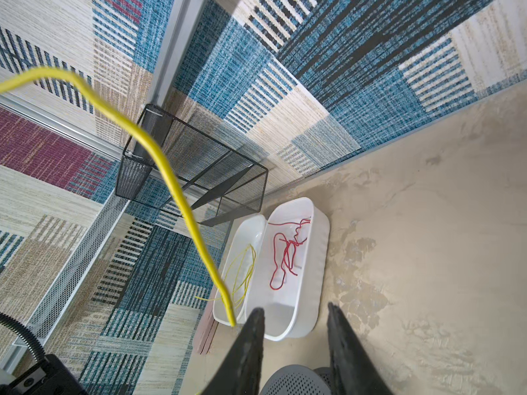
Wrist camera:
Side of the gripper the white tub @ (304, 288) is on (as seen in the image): right
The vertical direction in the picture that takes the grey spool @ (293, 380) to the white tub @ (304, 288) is up.
